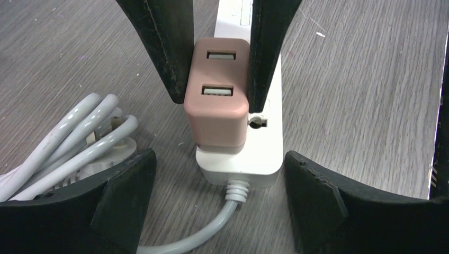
nearer the camera? the plug at (216, 100) or the strip at (264, 153)
the plug
Actual length of the plug at (216, 100), please. (Unit: cm)
5 cm
Quick check: how far is the strip at (264, 153) from the plug at (216, 100) in cm?
5 cm
